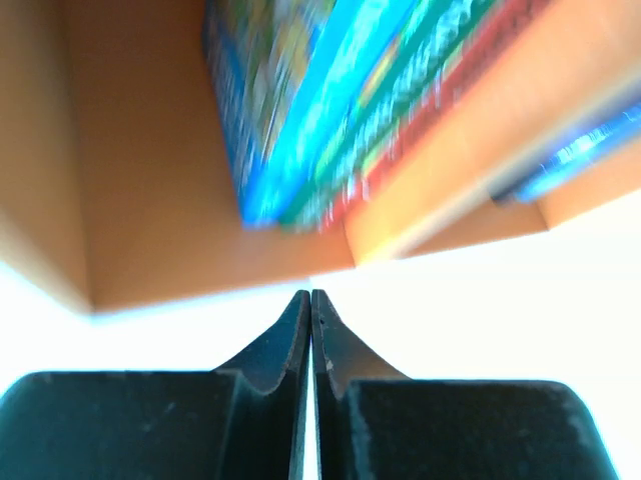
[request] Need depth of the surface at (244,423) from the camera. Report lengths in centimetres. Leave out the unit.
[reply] 3.6
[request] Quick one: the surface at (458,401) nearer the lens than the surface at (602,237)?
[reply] yes
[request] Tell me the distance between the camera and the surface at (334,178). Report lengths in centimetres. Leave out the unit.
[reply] 18.3
